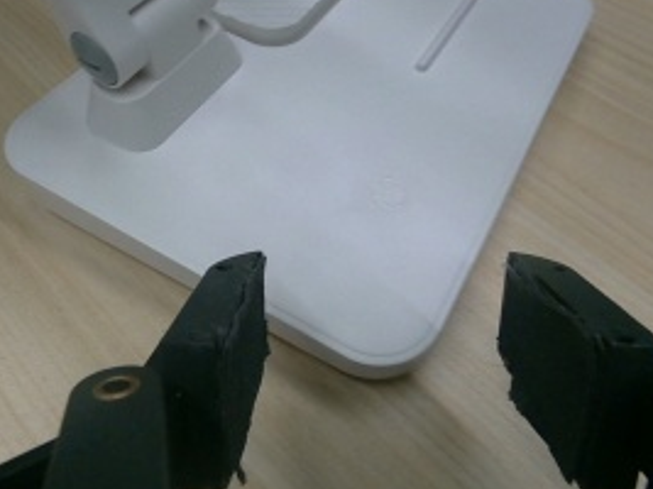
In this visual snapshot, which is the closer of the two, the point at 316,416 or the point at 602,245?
the point at 316,416

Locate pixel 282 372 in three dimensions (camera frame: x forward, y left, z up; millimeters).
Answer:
(123, 10, -30)

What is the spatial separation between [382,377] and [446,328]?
2.2 centimetres

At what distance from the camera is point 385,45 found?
170 mm

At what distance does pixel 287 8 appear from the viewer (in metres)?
0.179

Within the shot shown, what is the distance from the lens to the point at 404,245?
0.422ft

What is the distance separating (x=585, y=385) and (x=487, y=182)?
0.259ft

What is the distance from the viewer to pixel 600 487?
0.233 ft

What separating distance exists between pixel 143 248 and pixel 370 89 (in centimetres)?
8.0

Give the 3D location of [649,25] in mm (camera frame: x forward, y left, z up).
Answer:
(201, -124, 84)

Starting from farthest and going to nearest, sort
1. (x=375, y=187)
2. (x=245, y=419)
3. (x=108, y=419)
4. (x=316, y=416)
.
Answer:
(x=375, y=187)
(x=316, y=416)
(x=245, y=419)
(x=108, y=419)

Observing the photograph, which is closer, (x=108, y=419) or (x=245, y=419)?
(x=108, y=419)

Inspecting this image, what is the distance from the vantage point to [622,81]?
0.183 meters

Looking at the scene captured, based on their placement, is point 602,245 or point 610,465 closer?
point 610,465

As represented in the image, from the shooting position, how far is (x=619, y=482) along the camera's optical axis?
70 millimetres

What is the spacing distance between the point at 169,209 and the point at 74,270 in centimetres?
2.9

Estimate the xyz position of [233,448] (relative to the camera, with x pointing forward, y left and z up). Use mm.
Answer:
(73, 13, -28)

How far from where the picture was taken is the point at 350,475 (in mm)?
111

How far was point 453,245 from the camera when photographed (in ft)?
0.421

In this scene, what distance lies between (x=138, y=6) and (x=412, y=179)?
0.082 metres

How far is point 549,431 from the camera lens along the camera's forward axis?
0.078 m

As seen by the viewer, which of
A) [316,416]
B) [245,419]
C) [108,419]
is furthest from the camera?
[316,416]

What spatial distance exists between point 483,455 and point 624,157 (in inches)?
4.18
